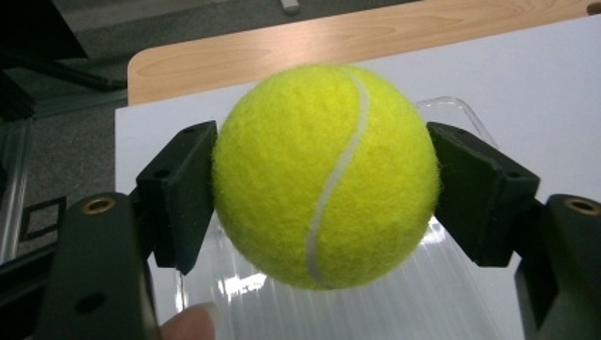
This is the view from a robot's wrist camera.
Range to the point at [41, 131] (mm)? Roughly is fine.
1045 mm

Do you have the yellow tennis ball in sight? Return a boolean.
true

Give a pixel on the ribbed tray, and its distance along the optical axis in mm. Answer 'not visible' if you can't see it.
[397, 303], 187 mm

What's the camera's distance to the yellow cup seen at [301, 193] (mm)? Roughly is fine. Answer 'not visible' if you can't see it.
not visible

